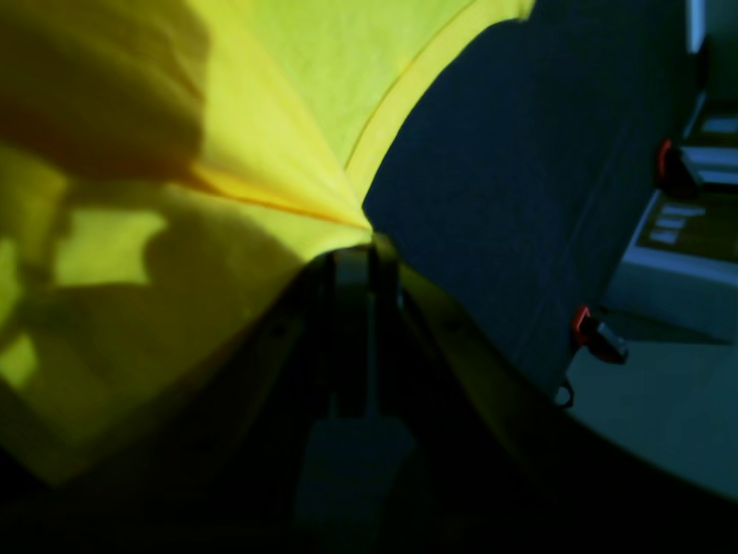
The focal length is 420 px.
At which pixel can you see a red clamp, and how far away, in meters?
[592,332], 0.446 meters

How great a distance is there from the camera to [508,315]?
1.136 feet

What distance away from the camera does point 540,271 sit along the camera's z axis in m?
0.369

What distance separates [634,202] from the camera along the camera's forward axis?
1.649 feet

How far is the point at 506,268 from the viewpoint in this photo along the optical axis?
32.7 centimetres

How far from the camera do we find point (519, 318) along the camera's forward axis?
1.184ft

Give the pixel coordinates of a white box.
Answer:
[699,262]

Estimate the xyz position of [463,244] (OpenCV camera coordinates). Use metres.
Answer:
(0.062, -0.022, 0.279)

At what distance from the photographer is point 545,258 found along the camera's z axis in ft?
1.214

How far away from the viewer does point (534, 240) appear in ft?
1.146

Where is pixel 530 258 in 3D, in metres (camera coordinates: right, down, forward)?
(0.134, -0.016, 0.351)

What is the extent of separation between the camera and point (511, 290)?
33.9cm
